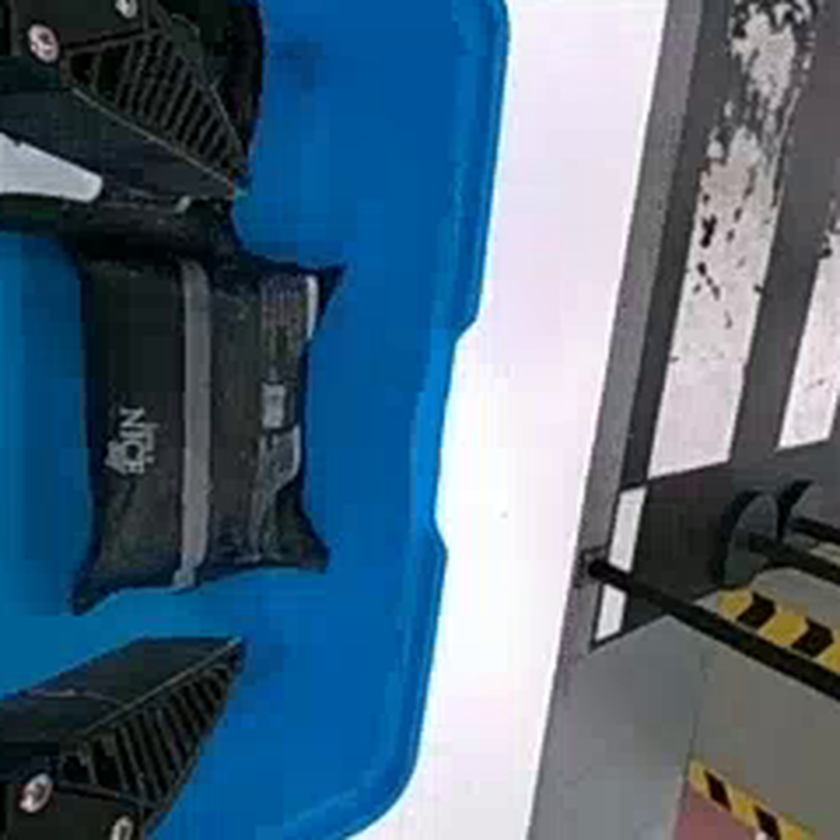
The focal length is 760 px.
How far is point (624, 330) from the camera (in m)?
1.72
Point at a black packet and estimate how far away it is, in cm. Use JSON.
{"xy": [197, 323], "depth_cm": 24.1}
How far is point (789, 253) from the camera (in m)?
2.18
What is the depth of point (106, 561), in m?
0.24
